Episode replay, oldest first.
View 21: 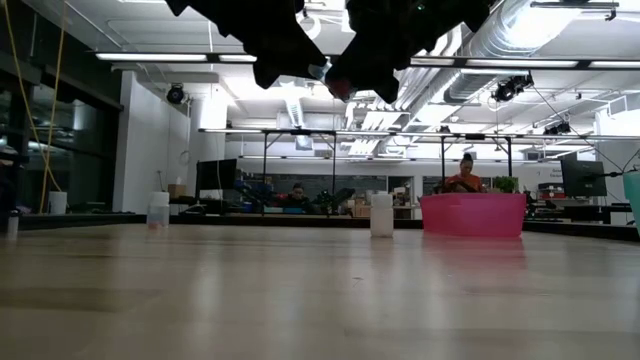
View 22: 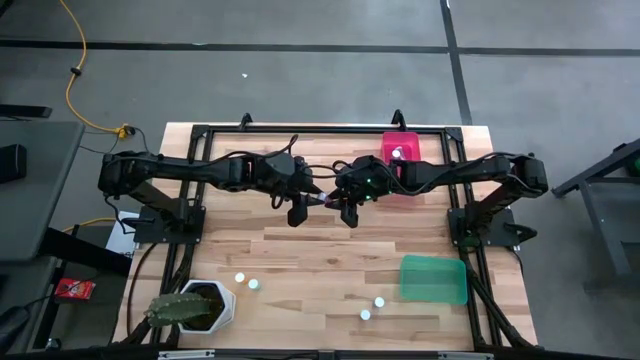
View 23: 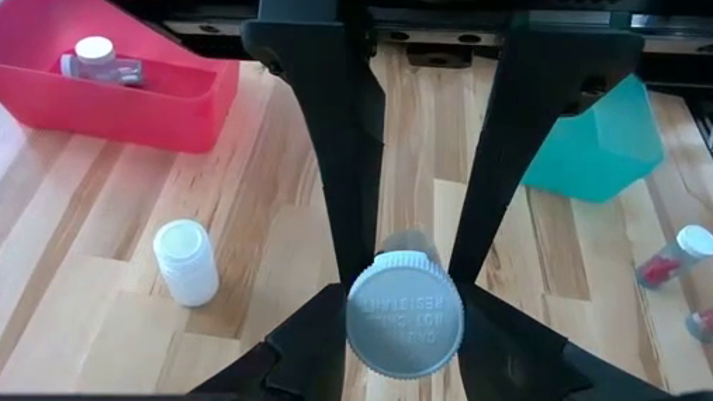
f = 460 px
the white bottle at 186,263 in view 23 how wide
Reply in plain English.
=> The white bottle at 186,263 in view 23: about 1.3 inches.
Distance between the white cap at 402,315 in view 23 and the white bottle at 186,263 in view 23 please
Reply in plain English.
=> I get 8.4 inches.
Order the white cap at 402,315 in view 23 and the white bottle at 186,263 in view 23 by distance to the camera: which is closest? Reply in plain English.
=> the white cap
